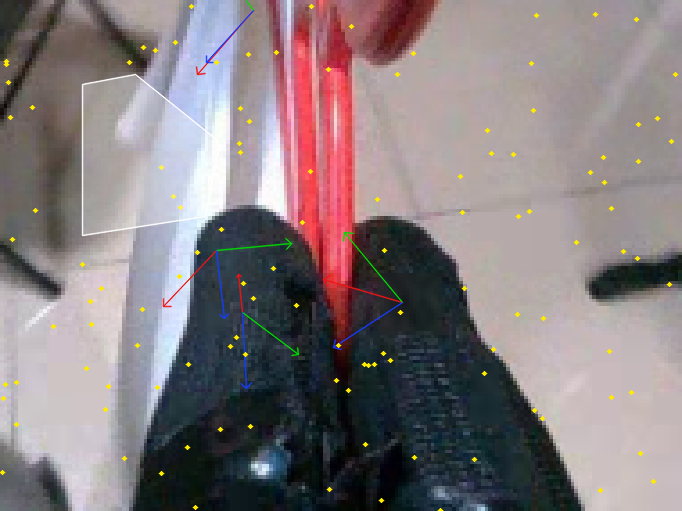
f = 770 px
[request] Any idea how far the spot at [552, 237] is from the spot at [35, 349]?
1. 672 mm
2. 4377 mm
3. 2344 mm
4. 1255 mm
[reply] 1.
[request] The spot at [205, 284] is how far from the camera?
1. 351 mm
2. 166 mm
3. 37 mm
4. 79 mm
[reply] 4.
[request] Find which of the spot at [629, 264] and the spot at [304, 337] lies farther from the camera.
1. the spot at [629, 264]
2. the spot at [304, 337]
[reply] 1.
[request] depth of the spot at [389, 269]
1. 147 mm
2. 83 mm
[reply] 2.
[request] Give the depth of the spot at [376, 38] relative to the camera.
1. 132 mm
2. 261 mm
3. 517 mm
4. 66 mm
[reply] 4.
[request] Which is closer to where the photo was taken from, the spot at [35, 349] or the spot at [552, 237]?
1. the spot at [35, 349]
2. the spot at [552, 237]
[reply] 1.
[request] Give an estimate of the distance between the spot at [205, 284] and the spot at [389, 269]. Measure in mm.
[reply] 20 mm
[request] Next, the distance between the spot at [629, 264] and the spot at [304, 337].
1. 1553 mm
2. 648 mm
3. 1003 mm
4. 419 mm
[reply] 3.
